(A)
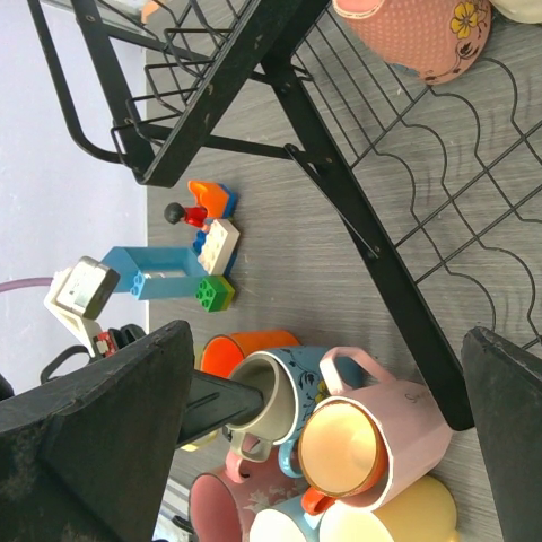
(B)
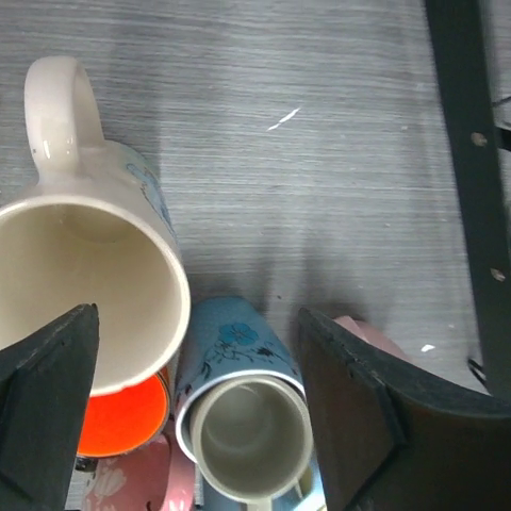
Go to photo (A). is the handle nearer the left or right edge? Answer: Right
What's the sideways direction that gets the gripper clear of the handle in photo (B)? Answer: Right
